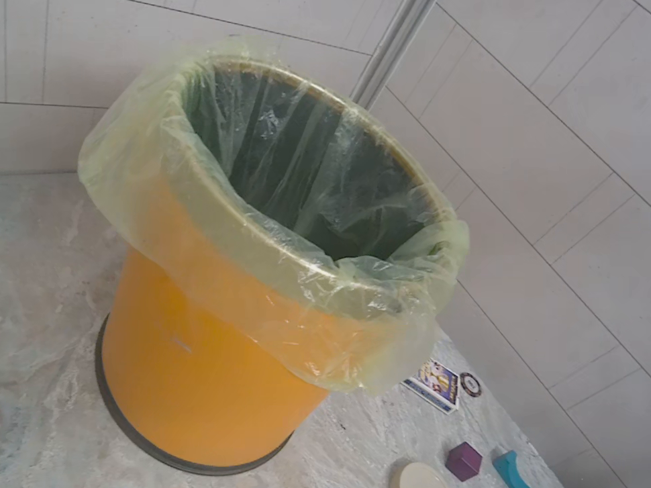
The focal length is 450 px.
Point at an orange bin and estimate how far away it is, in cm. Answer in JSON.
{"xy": [196, 370], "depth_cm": 32.7}
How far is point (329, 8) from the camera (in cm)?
64.0
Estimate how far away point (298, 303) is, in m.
0.257
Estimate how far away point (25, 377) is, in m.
0.398
